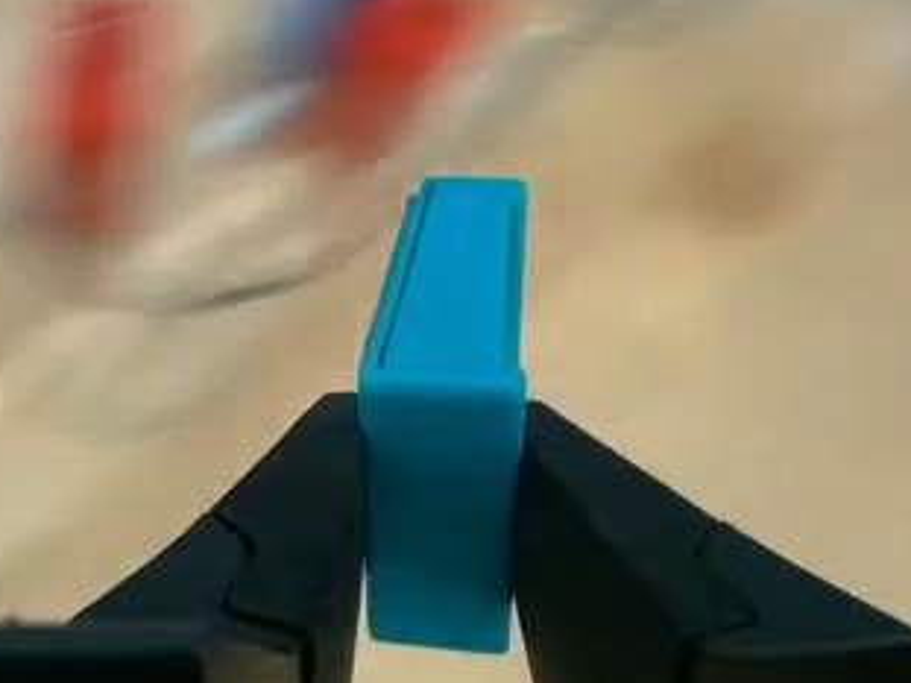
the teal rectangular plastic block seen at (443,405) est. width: 0.6 inches.
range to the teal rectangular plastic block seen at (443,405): 3.5 inches.
